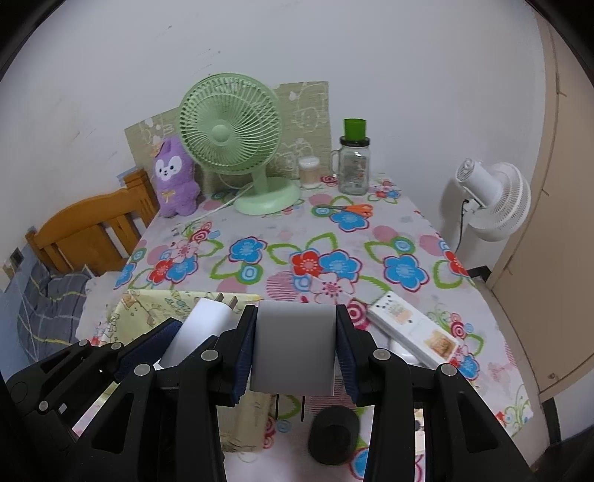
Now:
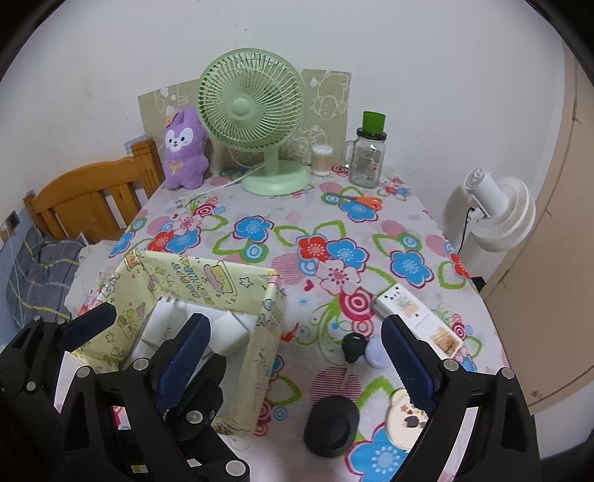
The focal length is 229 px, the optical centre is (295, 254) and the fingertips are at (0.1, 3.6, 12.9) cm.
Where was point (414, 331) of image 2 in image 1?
[407, 337]
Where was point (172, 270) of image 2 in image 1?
[167, 305]
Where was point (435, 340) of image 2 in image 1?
[430, 345]
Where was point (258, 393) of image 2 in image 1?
[259, 411]
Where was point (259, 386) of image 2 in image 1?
[258, 404]
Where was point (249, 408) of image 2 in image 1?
[251, 426]
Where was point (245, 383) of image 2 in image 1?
[243, 404]
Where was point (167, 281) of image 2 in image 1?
[164, 315]
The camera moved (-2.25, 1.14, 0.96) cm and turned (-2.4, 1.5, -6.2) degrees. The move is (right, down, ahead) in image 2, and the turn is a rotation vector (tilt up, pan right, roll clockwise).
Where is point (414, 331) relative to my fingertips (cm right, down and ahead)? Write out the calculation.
Same point in image 1: (407, 337)
Lens distortion: too large to triangulate
Depth ≈ 22.2 cm
Right of the camera ≈ 13.5 cm
Down from the camera ≈ 8.8 cm
From the fingertips = (right, down, depth) − fingertips = (13.5, 8.8, 22.2) − (0.1, 3.6, 12.9) = (13.4, 5.2, 9.3) cm
Between the fingers? no
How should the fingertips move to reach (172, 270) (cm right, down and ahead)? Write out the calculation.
Same point in image 1: (167, 305)
Lens distortion: too large to triangulate
Depth ≈ 24.0 cm
Right of the camera ≈ -14.3 cm
Down from the camera ≈ 2.0 cm
From the fingertips = (right, down, depth) − fingertips = (-14.3, 2.0, 24.0) − (0.1, 3.6, 12.9) = (-14.4, -1.6, 11.1) cm
Between the fingers? no
